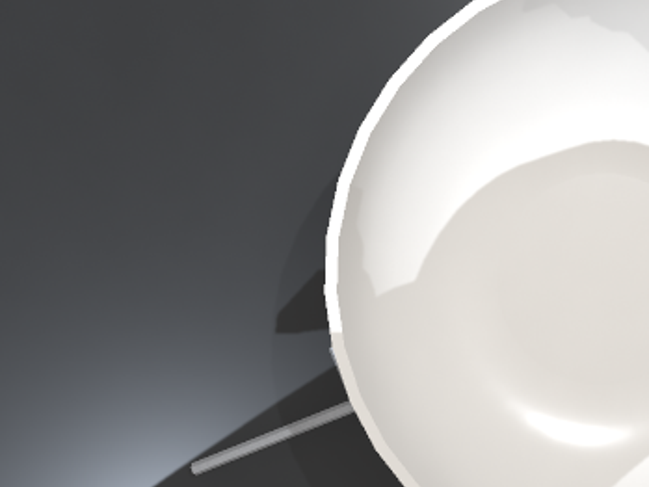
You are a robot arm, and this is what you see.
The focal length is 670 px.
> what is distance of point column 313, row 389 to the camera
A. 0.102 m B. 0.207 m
B
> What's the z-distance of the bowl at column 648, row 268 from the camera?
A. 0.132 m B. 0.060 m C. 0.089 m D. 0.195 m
D
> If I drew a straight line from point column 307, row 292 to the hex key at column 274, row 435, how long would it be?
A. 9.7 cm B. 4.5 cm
B
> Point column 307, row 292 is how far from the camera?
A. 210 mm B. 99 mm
A
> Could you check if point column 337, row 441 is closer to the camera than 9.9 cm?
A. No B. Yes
A
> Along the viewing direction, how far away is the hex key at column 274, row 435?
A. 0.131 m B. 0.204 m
B
